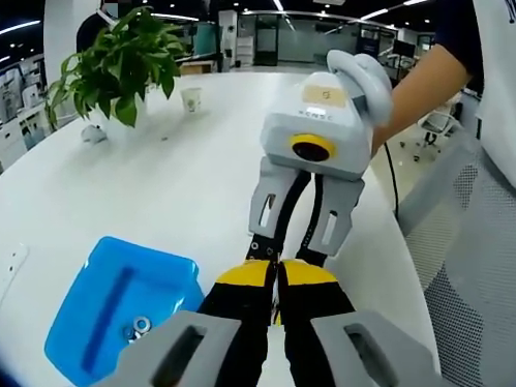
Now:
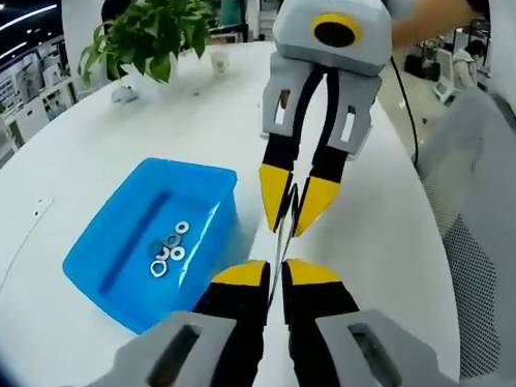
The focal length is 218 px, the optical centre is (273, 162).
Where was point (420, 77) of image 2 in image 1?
hidden
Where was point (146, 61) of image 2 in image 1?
[111, 102]
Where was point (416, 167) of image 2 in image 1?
[398, 220]
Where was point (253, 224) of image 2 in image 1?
hidden
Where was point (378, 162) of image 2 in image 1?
[359, 223]
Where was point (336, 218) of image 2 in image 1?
hidden
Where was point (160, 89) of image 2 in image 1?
[127, 132]
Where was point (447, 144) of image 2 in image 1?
[433, 197]
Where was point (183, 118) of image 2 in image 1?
[149, 169]
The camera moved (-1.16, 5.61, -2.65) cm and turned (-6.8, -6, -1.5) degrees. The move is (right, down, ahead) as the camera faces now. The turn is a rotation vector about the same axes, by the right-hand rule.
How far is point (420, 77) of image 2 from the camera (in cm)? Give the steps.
In image 1: hidden, so can't triangulate
Estimated depth ≈ 376.3 cm
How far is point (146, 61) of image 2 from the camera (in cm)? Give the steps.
In image 1: (111, 102)
Lens distortion: too large to triangulate
Estimated depth ≈ 41.7 cm
